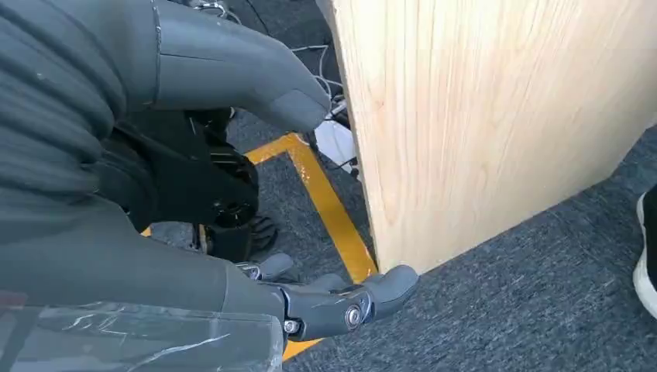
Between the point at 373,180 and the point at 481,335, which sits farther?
the point at 481,335

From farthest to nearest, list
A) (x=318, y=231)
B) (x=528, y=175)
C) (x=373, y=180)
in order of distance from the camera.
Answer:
(x=318, y=231) → (x=528, y=175) → (x=373, y=180)

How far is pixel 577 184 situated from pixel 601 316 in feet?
0.85

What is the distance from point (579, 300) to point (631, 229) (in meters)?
0.21

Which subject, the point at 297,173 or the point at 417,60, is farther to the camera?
the point at 297,173

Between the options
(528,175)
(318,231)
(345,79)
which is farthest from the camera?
(318,231)

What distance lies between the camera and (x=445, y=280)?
2.205ft

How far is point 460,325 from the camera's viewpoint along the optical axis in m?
0.62

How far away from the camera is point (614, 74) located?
1.450 ft

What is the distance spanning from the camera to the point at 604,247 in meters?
0.67

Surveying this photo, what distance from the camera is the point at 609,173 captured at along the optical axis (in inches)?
28.59

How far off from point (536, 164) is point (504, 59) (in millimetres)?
273

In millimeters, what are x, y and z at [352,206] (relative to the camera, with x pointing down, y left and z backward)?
(44, -58, -824)

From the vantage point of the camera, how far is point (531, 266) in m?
0.67

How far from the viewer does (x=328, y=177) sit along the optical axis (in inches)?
34.74

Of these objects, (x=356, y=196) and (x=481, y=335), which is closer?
(x=481, y=335)

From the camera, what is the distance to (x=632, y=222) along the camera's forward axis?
2.282 feet

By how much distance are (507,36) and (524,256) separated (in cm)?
51.4

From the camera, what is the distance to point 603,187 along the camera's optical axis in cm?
74.8

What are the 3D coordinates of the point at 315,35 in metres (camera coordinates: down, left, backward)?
(-0.597, 0.052, -1.302)

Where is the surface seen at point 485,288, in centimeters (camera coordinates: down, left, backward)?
(19.7, -30.7, -65.4)

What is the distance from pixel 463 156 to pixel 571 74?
0.16 metres

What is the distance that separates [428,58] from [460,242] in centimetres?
45.1
